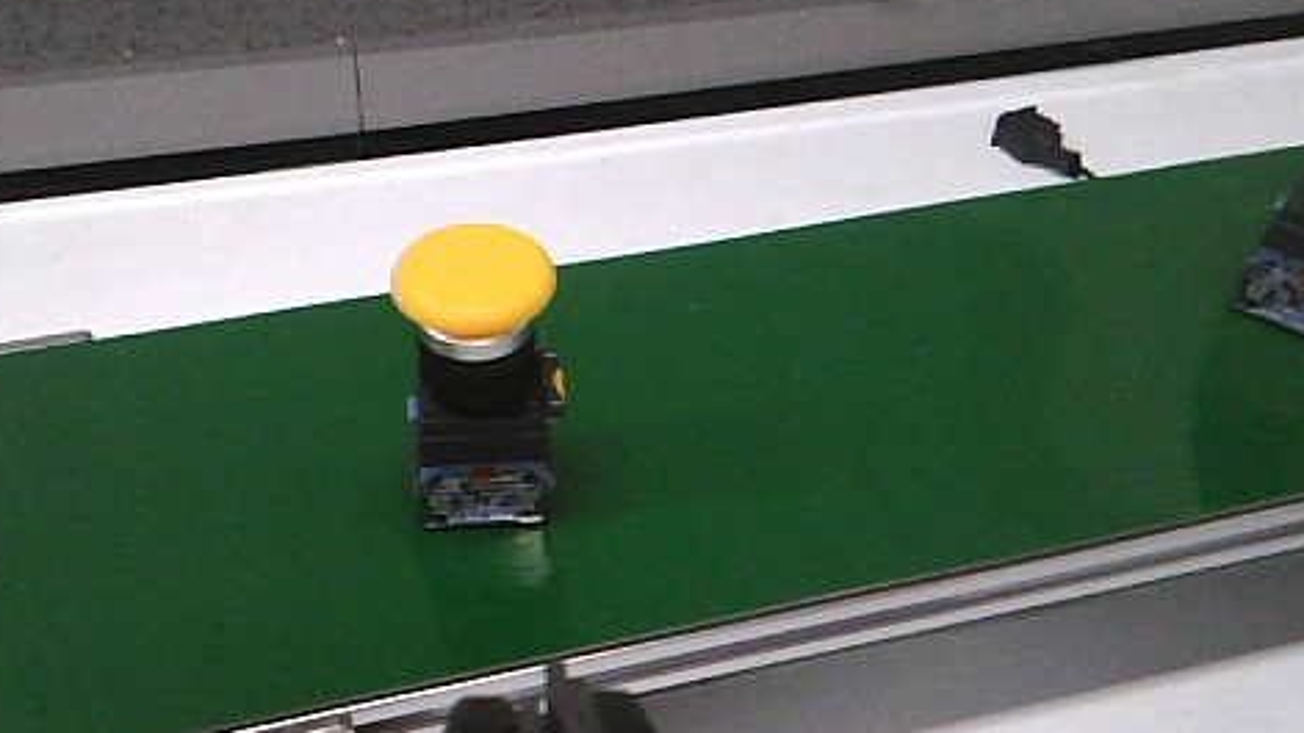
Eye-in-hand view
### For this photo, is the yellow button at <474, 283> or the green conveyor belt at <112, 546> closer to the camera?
the yellow button

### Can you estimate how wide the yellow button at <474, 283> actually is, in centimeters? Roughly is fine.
Around 4 cm, I'd say.

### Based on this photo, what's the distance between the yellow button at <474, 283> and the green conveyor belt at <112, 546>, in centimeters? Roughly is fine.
12 cm

